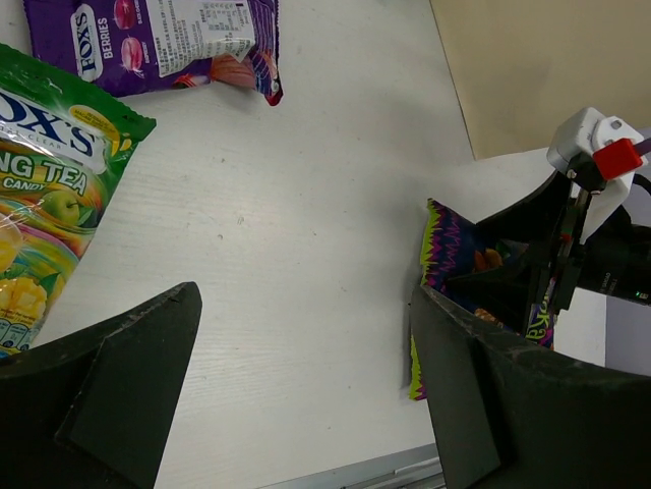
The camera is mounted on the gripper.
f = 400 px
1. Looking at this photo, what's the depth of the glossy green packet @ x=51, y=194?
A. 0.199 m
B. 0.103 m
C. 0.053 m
A. 0.199 m
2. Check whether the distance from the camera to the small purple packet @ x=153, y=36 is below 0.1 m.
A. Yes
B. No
B. No
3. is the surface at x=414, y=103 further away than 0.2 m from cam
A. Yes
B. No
A. Yes
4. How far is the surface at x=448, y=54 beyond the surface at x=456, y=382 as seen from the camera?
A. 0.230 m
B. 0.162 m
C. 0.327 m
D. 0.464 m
C. 0.327 m
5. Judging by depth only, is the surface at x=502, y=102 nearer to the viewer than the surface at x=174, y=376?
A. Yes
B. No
B. No
